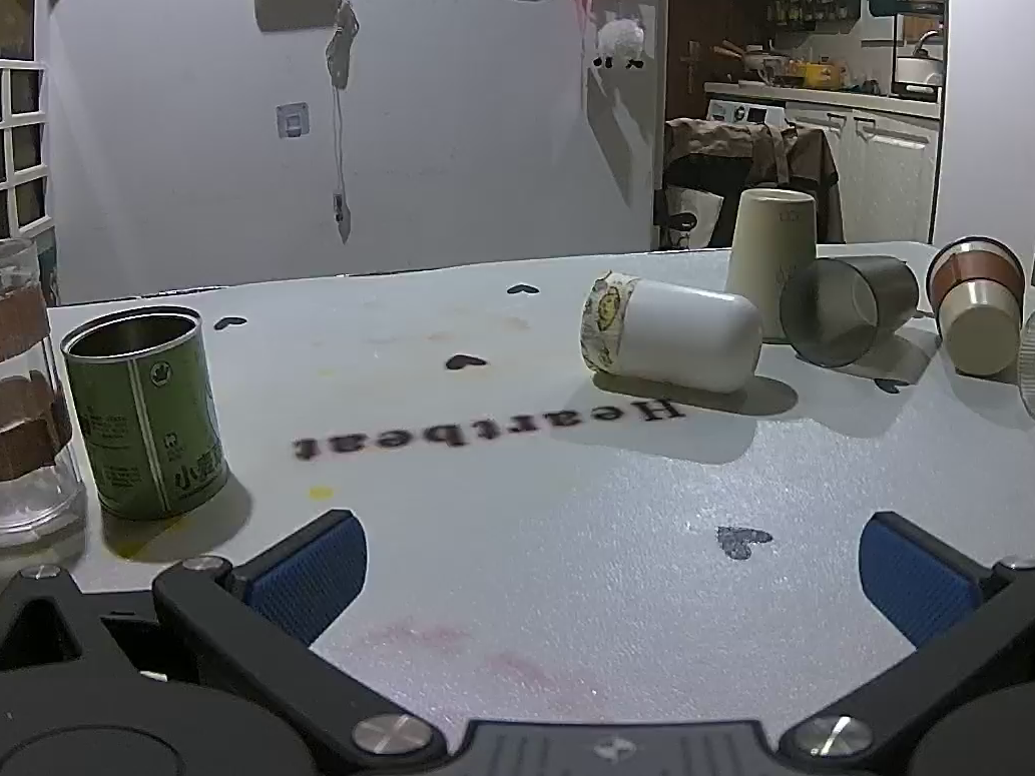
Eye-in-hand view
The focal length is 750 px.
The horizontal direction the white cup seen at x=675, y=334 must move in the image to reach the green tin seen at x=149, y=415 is left.
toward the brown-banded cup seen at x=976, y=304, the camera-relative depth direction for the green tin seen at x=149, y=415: farther
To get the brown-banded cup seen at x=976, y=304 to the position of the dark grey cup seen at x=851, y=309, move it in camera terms 82 millimeters left, 3 millimeters down and 27 millimeters forward.
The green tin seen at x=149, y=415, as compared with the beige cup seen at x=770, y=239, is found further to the left in the image.
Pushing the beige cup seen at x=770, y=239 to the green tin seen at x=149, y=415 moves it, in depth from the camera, closer
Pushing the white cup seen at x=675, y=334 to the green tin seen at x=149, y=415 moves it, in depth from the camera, closer
